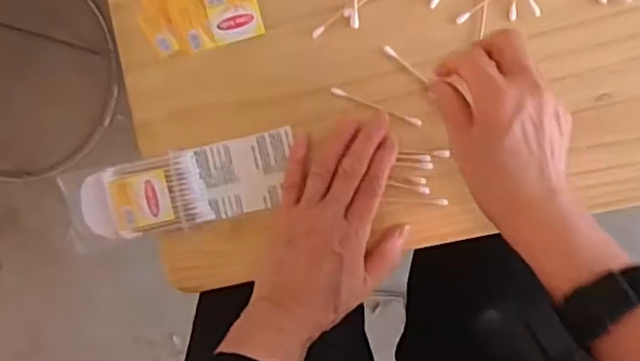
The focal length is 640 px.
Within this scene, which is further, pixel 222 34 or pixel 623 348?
pixel 222 34

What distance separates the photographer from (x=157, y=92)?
483 millimetres

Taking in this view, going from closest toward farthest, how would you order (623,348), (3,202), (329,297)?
(623,348) → (329,297) → (3,202)

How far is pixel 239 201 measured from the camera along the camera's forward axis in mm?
484

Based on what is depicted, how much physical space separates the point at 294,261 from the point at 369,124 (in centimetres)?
11.4

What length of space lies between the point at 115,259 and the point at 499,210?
2.398ft

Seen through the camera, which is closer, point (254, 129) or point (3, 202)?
point (254, 129)

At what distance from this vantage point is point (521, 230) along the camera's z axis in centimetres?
38.0

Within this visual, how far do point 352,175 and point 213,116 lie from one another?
11.9cm

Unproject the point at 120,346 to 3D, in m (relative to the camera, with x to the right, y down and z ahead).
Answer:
(-0.320, 0.267, 1.017)

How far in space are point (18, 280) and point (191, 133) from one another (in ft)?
2.180

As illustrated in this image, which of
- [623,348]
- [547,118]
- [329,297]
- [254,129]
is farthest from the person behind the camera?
[254,129]

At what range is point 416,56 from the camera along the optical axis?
470mm

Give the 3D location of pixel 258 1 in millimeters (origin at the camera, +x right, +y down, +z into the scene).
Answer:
(-45, -133, 472)

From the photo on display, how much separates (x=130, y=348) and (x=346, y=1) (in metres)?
0.759

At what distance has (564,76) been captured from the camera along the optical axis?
18.16 inches

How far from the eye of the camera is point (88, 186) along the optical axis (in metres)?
0.481

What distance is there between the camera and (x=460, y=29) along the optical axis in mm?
467

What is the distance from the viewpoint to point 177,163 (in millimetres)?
481

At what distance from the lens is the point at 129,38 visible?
480 mm

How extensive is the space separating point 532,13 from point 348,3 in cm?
13.0

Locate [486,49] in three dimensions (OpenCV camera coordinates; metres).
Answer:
(0.106, -0.084, 0.412)
